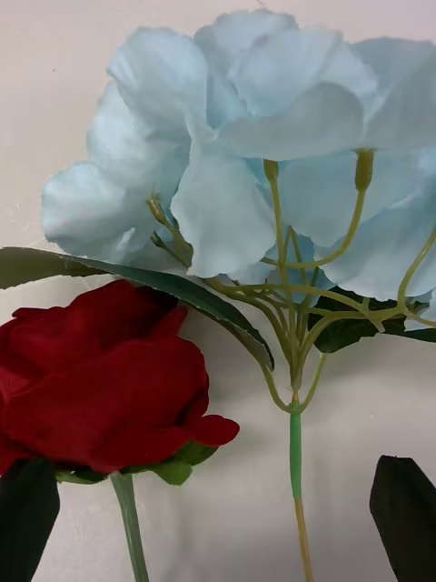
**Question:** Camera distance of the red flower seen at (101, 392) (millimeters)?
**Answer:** approx. 101 millimeters

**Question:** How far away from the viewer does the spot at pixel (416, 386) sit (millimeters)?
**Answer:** approx. 169 millimeters

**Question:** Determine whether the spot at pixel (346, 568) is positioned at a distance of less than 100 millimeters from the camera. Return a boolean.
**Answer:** false

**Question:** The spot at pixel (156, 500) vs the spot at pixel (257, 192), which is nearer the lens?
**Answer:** the spot at pixel (257, 192)

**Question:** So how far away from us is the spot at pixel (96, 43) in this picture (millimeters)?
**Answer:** approx. 182 millimeters

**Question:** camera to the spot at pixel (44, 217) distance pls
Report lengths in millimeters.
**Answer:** approx. 106 millimeters

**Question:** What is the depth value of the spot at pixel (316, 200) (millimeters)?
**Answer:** approx. 91 millimeters

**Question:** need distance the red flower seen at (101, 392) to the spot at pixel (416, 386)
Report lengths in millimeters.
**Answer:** approx. 147 millimeters

